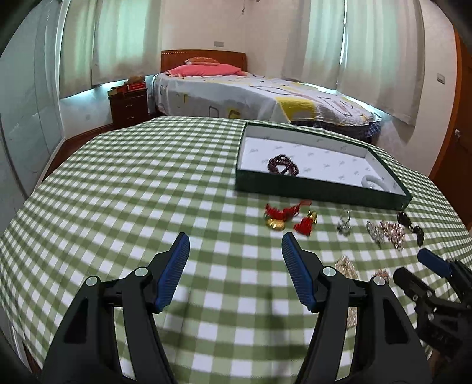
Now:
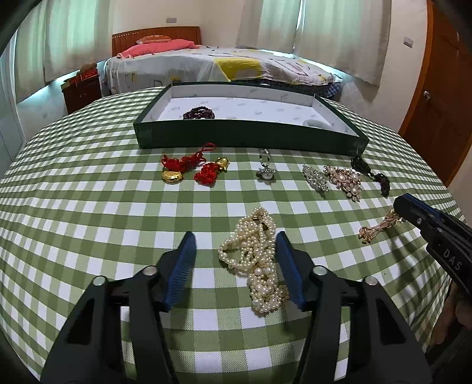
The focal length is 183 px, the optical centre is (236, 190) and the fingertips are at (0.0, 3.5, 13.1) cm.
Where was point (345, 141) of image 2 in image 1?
[394, 199]
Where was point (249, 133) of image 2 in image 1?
[330, 191]
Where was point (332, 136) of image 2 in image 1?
[386, 195]
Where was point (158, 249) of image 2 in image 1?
[275, 286]
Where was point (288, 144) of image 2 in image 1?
[355, 201]
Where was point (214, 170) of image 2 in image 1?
[310, 223]
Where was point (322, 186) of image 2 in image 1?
[380, 239]
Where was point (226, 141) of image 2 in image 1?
[312, 196]
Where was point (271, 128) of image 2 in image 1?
[346, 189]
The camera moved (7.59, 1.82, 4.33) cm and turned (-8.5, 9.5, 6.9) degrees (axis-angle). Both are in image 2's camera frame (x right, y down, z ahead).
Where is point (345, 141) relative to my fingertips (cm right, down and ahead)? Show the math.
Match in image 1: (394, 199)
Lens distortion: too large to triangulate
Depth by eye ~ 21.9 cm
Right of the camera ~ 15.5 cm
Down from the camera ~ -6.9 cm
Offset = (right, down, depth) - fingertips = (15.5, -6.9, 21.9) - (0.0, 3.5, 13.1) = (15.5, -10.4, 8.8) cm
Would the fingertips close on that exact spot? no
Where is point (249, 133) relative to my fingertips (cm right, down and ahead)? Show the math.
Match in image 1: (330, 191)
Lens distortion: too large to triangulate
Depth by eye ~ 20.5 cm
Right of the camera ~ 1.5 cm
Down from the camera ~ -6.7 cm
Offset = (right, down, depth) - fingertips = (1.5, -6.7, 20.5) - (0.0, 3.5, 13.1) = (1.5, -10.2, 7.4) cm
Would the fingertips close on that exact spot? no
